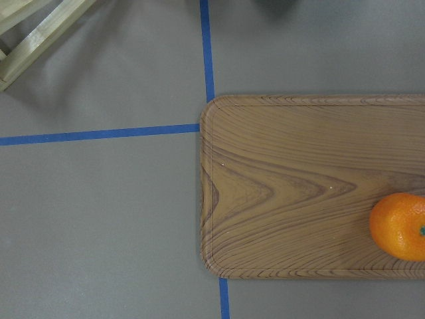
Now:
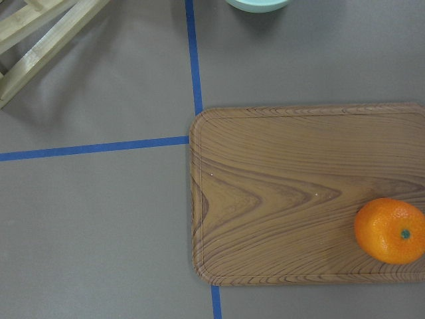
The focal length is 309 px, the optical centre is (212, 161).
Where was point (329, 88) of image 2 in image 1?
[348, 76]
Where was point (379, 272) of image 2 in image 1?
[392, 268]
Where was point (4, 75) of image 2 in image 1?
[7, 55]
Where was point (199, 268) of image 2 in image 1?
[208, 260]
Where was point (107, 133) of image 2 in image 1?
[115, 119]
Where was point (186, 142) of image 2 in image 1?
[197, 130]
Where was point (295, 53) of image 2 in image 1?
[313, 39]
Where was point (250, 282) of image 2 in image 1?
[259, 276]
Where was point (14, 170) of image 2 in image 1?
[18, 155]
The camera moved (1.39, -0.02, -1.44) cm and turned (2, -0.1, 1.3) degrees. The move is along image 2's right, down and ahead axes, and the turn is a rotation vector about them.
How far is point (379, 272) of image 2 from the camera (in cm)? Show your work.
Same point in image 1: (392, 268)
Lens distortion: small
With the camera's turn undone = (392, 268) rotated by (-2, 0.1, -1.3) degrees = (398, 276)
Parallax in x = 398 - 379 = 19 px
Pixels from centre = 398 - 212 = 186 px
Depth = (focal length * move right - pixels from centre * move ahead) / parallax = (309 * 1.39 - 186 * (-1.44)) / 19 = (429.51 - (-267.84)) / 19 = 697.35 / 19 = 36.7 cm
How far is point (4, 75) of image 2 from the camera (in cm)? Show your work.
Same point in image 1: (7, 55)
Lens distortion: small
With the camera's turn undone = (7, 55) rotated by (-2, 0.1, -1.3) degrees = (8, 72)
Parallax in x = 8 - 4 = 4 px, too small to triangulate
Depth by eye ~ 39.9 cm
